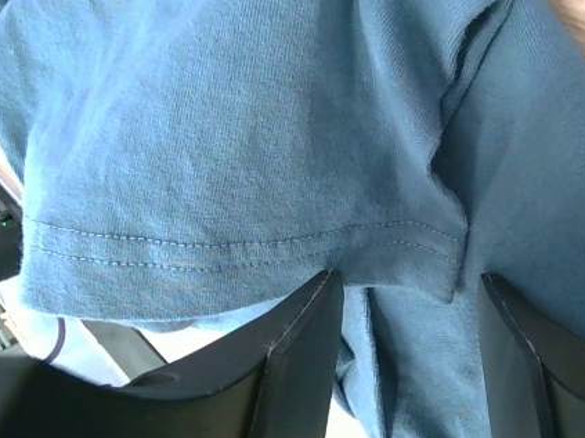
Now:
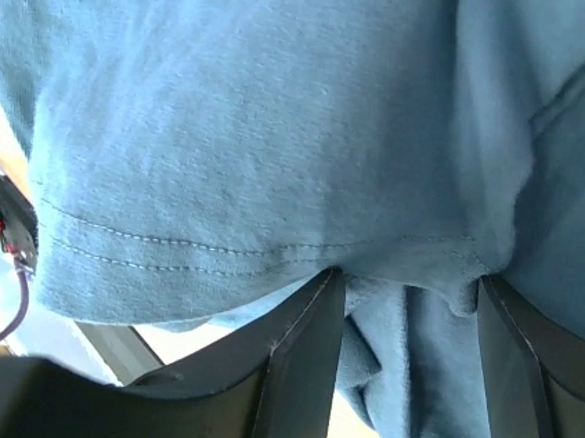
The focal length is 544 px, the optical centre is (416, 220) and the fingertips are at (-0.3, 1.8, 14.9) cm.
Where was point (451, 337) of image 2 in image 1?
[415, 321]
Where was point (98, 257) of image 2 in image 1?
[68, 256]
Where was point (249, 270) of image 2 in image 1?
[200, 264]
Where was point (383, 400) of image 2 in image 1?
[358, 386]
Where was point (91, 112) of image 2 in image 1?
[64, 136]
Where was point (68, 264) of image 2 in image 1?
[44, 265]
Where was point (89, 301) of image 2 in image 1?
[62, 297]
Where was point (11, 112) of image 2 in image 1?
[8, 148]
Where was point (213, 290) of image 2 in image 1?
[170, 287]
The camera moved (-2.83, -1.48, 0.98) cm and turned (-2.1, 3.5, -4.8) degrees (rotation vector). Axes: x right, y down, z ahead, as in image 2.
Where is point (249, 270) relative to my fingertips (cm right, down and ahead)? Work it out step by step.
Same point in image 1: (200, 264)
Lens distortion: small
With the camera's turn undone = (200, 264) rotated by (2.1, -3.5, 4.8) degrees = (159, 225)
Shift in x = 159 - 249 = -90 px
Pixels from centre = 159 - 416 = -257 px
Depth = (focal length * move right - pixels from centre * move ahead) / shift = (544 * (-2.83) - (-257) * 0.98) / (-90) = (-1539.52 - (-251.86)) / (-90) = -1287.66 / (-90) = 14.3 cm
Right of the camera = (x - centre x) * depth / focal length = (249 - 416) * 14.3 / 544 = -4.4 cm
Down from the camera = (y - centre y) * depth / focal length = (270 - 220) * 14.3 / 544 = 1.3 cm
From the fingertips = (right, down, depth) - fingertips = (-4.4, 1.3, 14.3) - (-0.3, 1.8, 14.9) = (-4.1, -0.5, -0.6) cm
Between the fingers? maybe
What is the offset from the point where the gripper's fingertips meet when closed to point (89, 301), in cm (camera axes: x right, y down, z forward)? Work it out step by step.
Same point in image 1: (62, 297)
Lens distortion: small
With the camera's turn undone = (62, 297) rotated by (2.1, -3.5, 4.8) degrees = (9, 247)
Shift in x = 9 - 89 = -80 px
Pixels from centre = 9 - 416 = -407 px
Depth = (focal length * move right - pixels from centre * move ahead) / shift = (544 * (-2.83) - (-407) * 0.98) / (-80) = (-1539.52 - (-398.86)) / (-80) = -1140.66 / (-80) = 14.3 cm
Right of the camera ≈ -8.8 cm
Down from the camera ≈ 2.2 cm
From the fingertips = (right, down, depth) - fingertips = (-8.8, 2.2, 14.3) - (-0.3, 1.8, 14.9) = (-8.5, 0.4, -0.6) cm
Between the fingers? no
